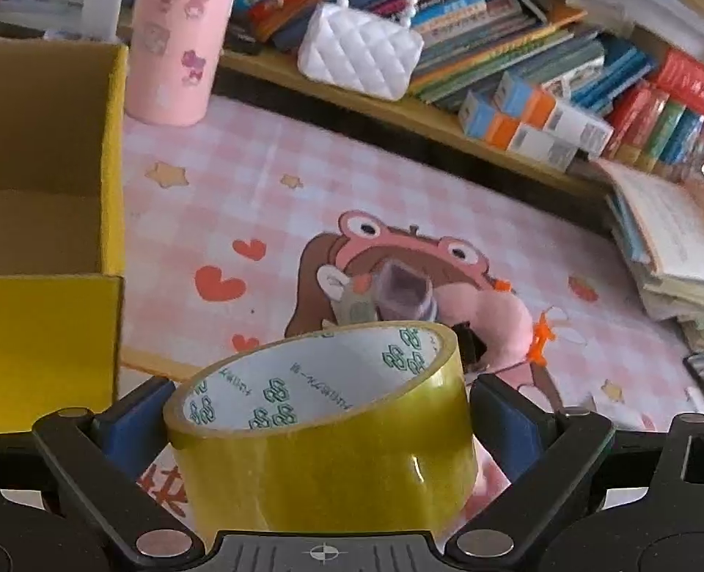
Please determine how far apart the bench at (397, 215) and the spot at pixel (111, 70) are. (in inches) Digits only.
11.2
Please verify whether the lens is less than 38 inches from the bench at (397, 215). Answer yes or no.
Yes.
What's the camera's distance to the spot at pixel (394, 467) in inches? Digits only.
4.2
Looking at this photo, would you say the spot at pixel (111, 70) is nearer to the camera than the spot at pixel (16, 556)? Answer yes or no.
No.
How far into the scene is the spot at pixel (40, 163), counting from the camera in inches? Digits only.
12.9
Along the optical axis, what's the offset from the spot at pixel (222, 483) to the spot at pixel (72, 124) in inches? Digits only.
8.3
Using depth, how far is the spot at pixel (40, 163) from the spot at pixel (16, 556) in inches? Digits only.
13.6
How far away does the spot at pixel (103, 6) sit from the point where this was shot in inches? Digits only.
19.7
